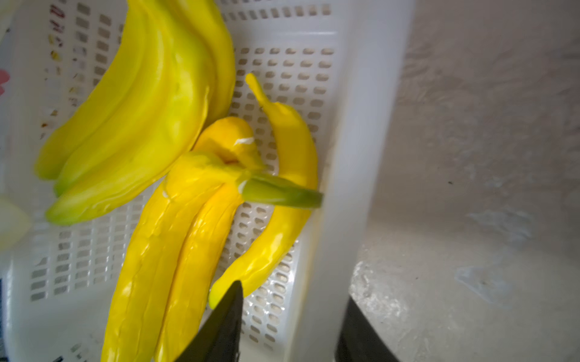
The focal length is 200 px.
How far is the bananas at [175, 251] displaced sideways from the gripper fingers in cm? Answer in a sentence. The lateral move that lines the hand up with the bananas at [175, 251] is 8.3 cm to the left.
